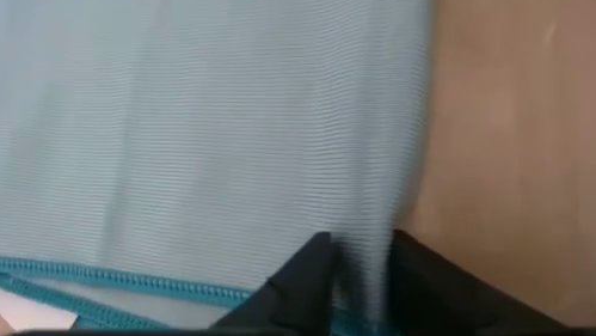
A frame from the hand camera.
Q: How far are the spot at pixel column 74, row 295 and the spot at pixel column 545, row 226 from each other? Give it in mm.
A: Roughly 153 millimetres
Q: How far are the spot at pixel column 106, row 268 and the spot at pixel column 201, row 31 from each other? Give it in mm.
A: Roughly 88 millimetres
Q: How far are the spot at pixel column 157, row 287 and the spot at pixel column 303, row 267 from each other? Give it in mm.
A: Roughly 69 millimetres
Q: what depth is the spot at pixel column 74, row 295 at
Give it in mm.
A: Roughly 142 millimetres
